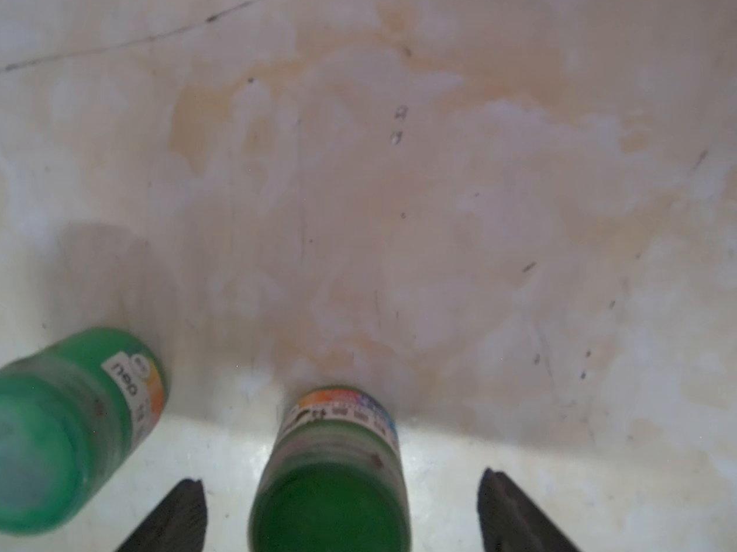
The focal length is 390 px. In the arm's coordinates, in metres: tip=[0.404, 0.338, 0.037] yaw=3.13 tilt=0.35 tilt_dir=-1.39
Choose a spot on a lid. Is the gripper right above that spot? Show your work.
Lid: pixel (327, 533)
Going straight down, the gripper lands at: (342, 498)
Error right in the image ≈ -0.001 m
Error up in the image ≈ 0.007 m, ignoring height (the point only appears below the landing spot because of the viewpoint)
Image right, in the arm's axes = (cos(yaw), sin(yaw)) = (cos(3.13), sin(3.13)) = (-1.000, 0.012)
Image up, in the arm's axes = (-sin(yaw), cos(yaw)) = (-0.012, -1.000)
Move = error right · image right + error up · image up = -0.001 · (-1.000, 0.012) + 0.007 · (-0.012, -1.000) = (0.001, -0.007) m
Target = tip + move = (0.404, 0.338) + (0.001, -0.007) = (0.405, 0.331) m
Length of the move = √(0.001² + (-0.007)²) = 0.007 m
Lined up (within 0.02 m)? 0.007 < 0.02, so yes
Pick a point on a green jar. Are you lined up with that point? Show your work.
Green jar: pixel (39, 431)
Going straight down, the gripper lands at: (342, 498)
Error right in the image ≈ -0.058 m
Error up in the image ≈ 0.024 m
Image right, in the arm's axes = (cos(yaw), sin(yaw)) = (cos(3.13), sin(3.13)) = (-1.000, 0.012)
Image up, in the arm's axes = (-sin(yaw), cos(yaw)) = (-0.012, -1.000)
Move = error right · image right + error up · image up = -0.058 · (-1.000, 0.012) + 0.024 · (-0.012, -1.000) = (0.058, -0.025) m
Target = tip + move = (0.404, 0.338) + (0.058, -0.025) = (0.462, 0.313) m
Length of the move = √(0.058² + (-0.025)²) = 0.063 m
Lined up (within 0.02 m)? 0.063 ≥ 0.02, so no
